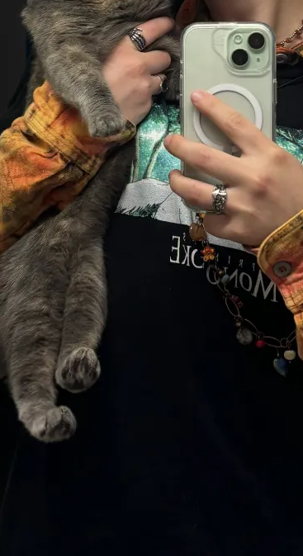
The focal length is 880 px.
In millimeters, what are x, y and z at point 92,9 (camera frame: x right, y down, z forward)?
(-49, -222, 709)

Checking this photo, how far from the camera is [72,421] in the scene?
2.07ft

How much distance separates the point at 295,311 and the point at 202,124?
127 mm

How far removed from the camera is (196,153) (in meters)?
0.50

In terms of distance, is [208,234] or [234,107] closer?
[234,107]

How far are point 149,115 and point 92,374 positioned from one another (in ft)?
0.65

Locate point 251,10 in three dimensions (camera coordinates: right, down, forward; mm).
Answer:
(76, -204, 650)

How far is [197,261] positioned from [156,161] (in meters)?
0.08

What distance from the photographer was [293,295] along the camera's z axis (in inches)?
20.8

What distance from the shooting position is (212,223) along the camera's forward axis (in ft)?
1.76

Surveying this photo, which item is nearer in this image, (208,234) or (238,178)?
(238,178)

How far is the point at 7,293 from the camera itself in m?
0.71

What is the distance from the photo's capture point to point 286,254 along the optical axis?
0.52 metres

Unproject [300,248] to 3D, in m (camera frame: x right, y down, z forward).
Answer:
(0.09, -0.02, 0.52)

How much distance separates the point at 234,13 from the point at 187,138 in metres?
0.17

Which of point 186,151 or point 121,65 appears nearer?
point 186,151

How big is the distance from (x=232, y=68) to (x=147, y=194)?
0.15 metres

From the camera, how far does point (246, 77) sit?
537 mm

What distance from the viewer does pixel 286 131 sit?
2.08 feet

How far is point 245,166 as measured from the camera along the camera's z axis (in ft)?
1.63

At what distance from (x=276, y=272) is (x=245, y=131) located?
0.29ft
